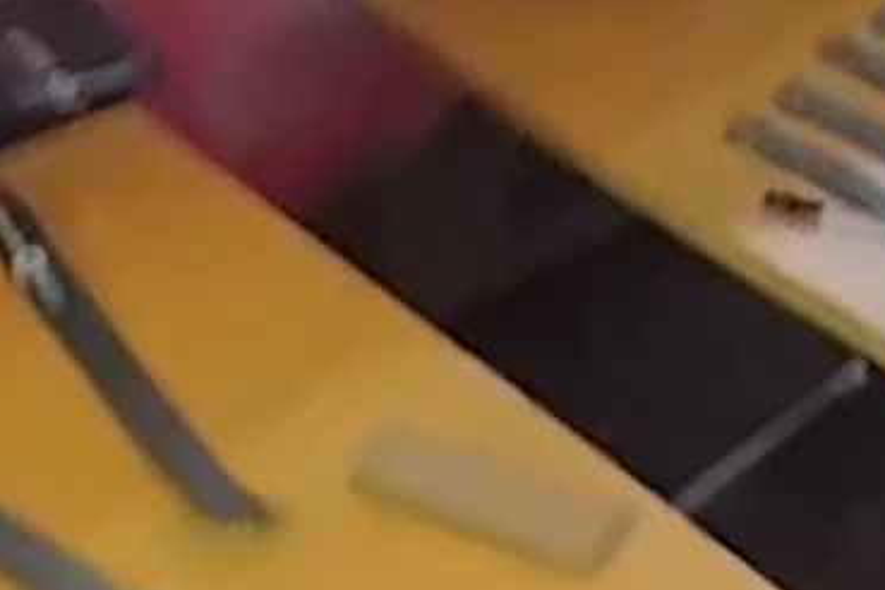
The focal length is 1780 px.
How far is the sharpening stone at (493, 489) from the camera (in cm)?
58.3
